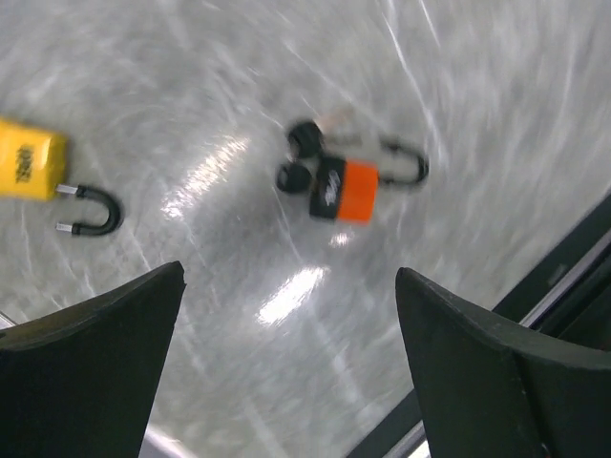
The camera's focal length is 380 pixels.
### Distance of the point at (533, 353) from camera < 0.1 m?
Yes.

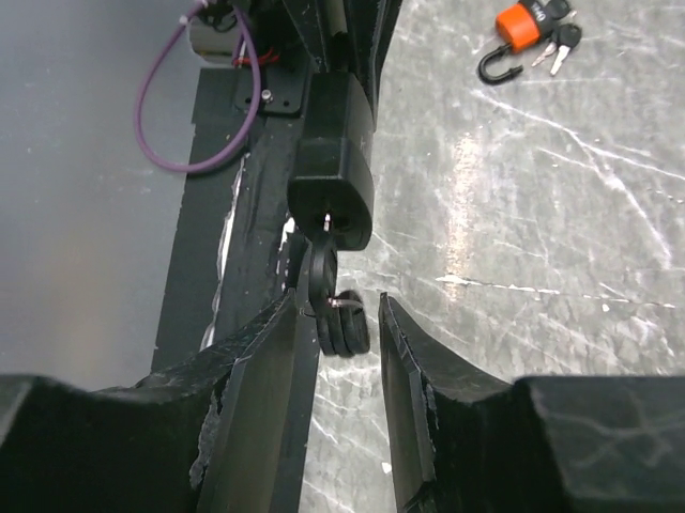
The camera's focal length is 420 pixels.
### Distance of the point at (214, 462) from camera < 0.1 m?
Yes.

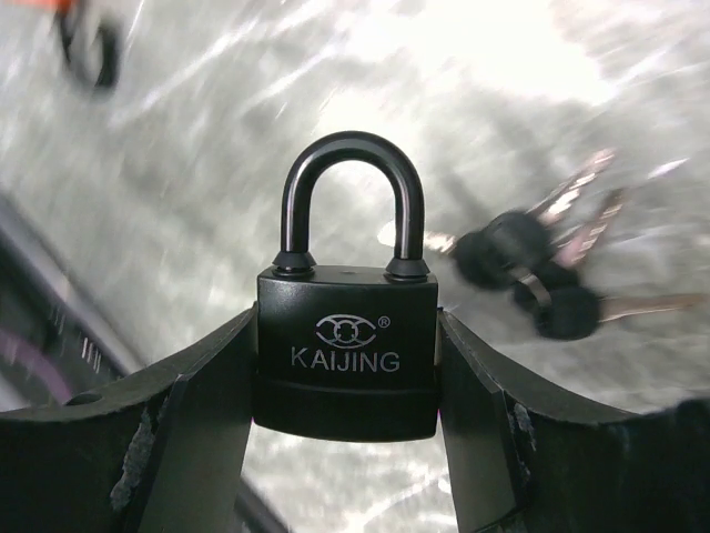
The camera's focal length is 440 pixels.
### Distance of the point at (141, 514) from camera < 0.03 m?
No.

